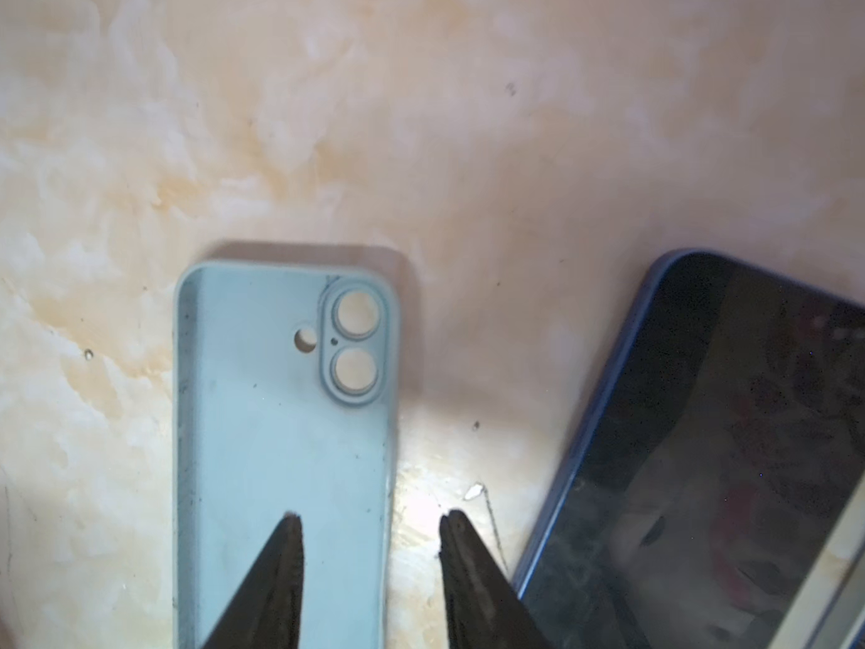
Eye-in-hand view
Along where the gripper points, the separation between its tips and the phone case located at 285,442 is 0.048 m.
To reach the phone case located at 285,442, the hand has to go left.
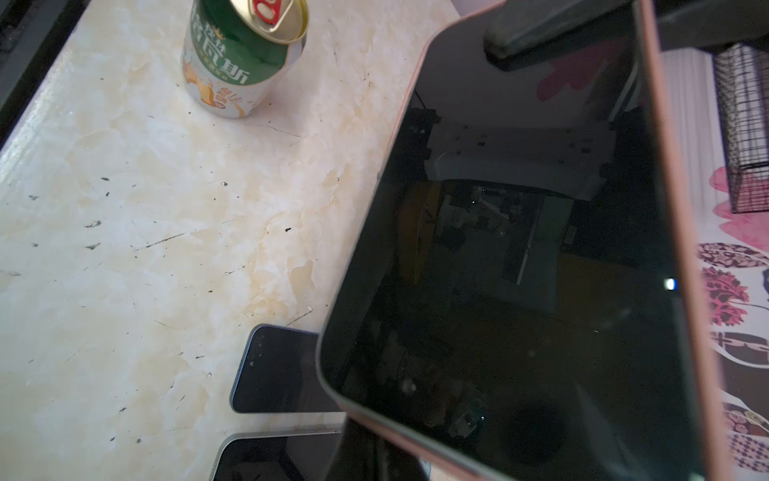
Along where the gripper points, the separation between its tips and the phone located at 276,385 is 0.107 m.
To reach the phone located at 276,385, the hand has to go left.
